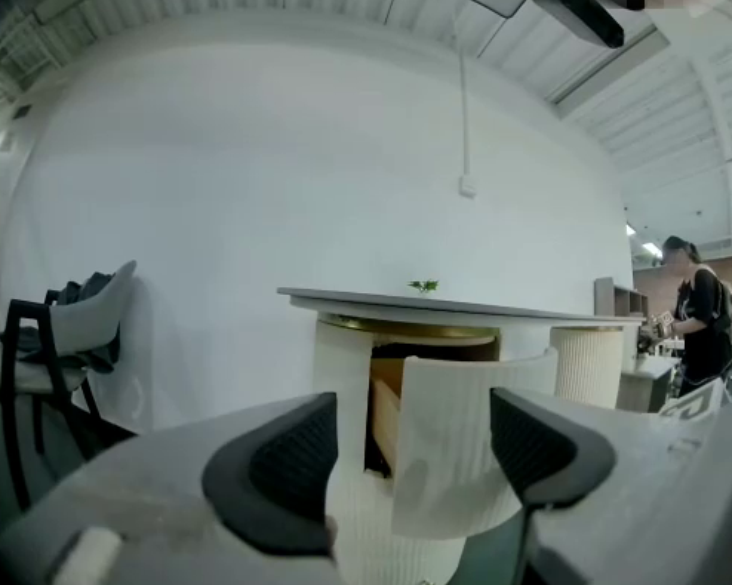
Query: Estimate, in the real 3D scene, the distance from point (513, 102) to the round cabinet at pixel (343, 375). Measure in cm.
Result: Just about 191.0 centimetres.
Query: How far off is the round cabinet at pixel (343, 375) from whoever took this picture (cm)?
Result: That's 33.8 centimetres.
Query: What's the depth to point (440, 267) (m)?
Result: Maybe 0.872 metres.
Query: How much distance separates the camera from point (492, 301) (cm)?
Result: About 90.3 centimetres from the camera.
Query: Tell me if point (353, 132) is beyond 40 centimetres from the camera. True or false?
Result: true
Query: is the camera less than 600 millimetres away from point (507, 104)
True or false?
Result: false
